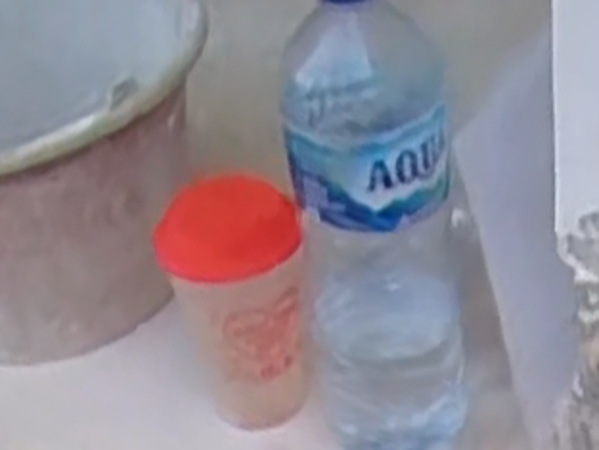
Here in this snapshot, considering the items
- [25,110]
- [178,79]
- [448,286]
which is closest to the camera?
[448,286]

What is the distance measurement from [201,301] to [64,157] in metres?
0.111

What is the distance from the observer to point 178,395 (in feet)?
2.738

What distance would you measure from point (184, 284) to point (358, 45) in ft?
0.595

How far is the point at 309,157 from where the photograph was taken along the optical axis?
0.631 metres

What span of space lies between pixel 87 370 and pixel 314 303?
0.202 meters

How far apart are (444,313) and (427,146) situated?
14.4 centimetres

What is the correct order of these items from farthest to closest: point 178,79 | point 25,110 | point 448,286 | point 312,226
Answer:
point 25,110 > point 178,79 > point 448,286 > point 312,226

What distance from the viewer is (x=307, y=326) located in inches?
29.39

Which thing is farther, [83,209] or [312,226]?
[83,209]

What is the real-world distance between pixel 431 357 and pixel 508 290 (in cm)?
6.3

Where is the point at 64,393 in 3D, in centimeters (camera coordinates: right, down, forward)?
(-15.0, 10.7, 85.9)

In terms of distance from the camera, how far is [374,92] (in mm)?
639

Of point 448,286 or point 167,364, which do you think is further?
point 167,364

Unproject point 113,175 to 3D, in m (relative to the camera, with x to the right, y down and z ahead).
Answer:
(-0.107, -0.029, 0.776)

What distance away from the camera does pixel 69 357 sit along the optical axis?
85.8cm

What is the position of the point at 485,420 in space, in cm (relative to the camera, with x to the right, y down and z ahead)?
(10.9, 11.5, 78.3)

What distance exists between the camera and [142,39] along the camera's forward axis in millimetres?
874

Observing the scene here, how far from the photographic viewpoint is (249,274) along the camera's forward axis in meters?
0.720

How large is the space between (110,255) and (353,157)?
25.1 cm

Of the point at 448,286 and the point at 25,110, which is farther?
the point at 25,110

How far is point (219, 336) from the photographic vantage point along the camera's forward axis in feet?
2.450

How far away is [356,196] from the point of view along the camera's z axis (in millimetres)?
636
